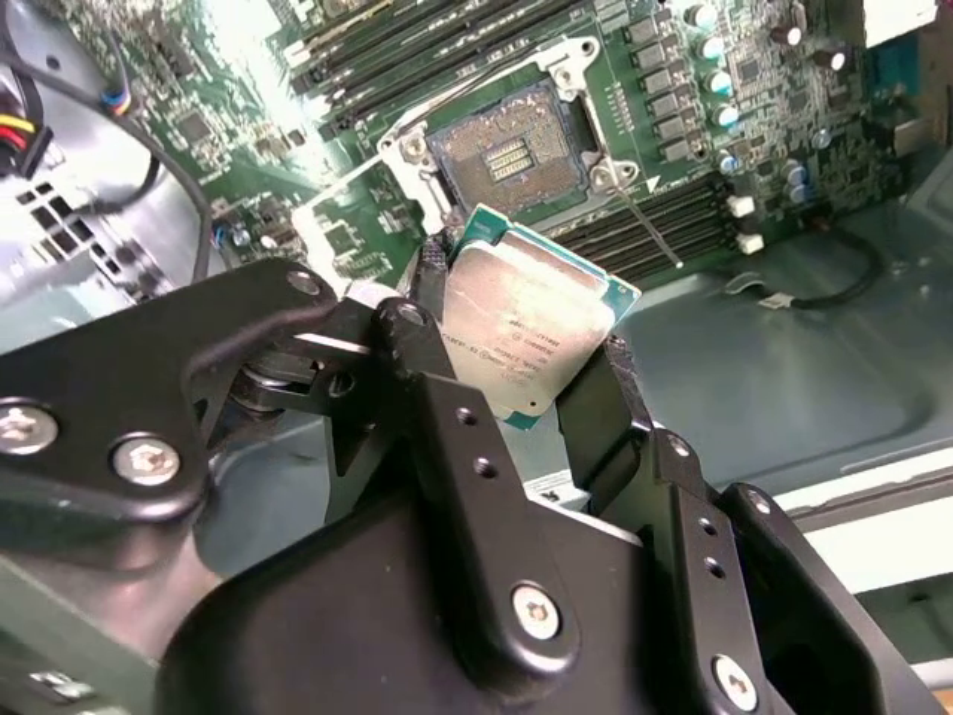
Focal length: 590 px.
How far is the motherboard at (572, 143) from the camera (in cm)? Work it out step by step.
Physical size ≈ 31.5 cm
Opposite edges: (163, 143), (897, 143)
Size in the image = 897 - 163 = 734 px
Distance from the camera = focal length × physical size / size in the image = 590 × 31.5 / 734 = 25.3 cm
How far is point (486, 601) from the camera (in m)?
0.06
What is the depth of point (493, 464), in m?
0.08
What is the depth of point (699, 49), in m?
0.24
